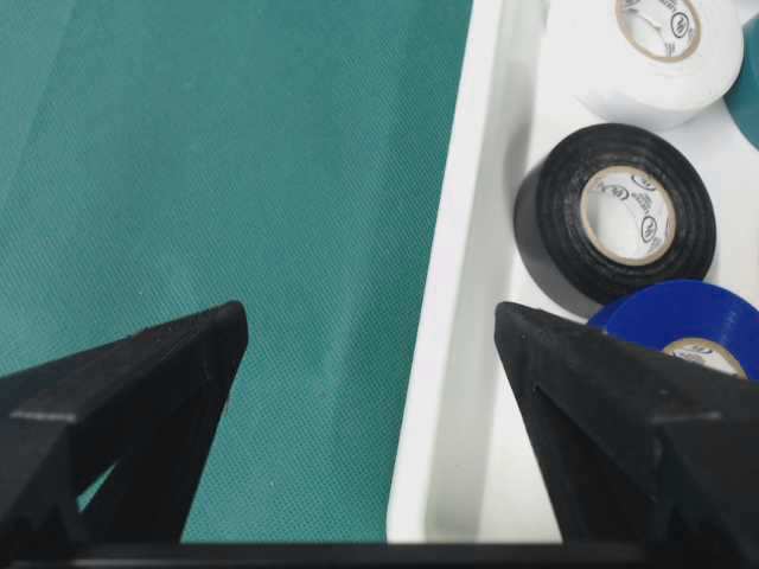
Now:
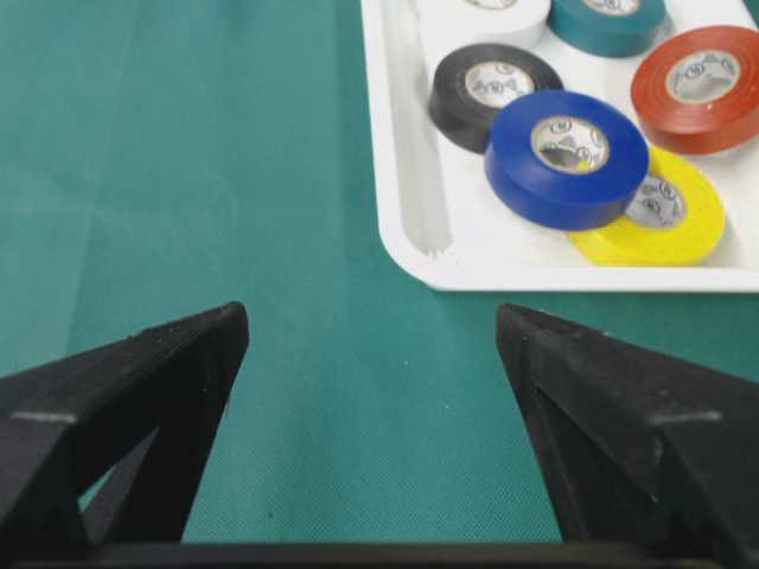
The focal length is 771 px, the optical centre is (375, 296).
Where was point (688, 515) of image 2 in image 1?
on the gripper
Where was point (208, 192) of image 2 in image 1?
[157, 296]
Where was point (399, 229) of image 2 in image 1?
[417, 522]
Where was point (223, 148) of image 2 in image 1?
[197, 214]
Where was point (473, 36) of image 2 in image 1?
[614, 95]
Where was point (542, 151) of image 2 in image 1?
hidden
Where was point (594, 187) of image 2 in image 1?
hidden
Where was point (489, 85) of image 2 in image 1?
[609, 187]
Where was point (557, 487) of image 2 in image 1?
on the gripper
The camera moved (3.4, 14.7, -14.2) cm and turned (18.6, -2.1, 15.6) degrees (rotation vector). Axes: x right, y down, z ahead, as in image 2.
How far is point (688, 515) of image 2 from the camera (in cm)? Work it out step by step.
Same point in image 1: it moves with the camera, so can't triangulate
Depth ~ 8.0 cm
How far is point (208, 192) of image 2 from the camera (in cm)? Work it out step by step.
Same point in image 1: (157, 296)
Lens distortion: small
Without the rotation = (157, 296) rotated by (-18.6, 2.1, -15.6) degrees = (217, 611)
Shift in y = 611 - 192 = 419 px
Pixels from centre = 611 - 296 = 315 px
Depth = (focal length * move down - pixels from centre * move ahead) / shift = (771 * 14.7 - 315 * (-14.2)) / 419 = (11333.7 - (-4473)) / 419 = 15806.7 / 419 = 37.7 cm
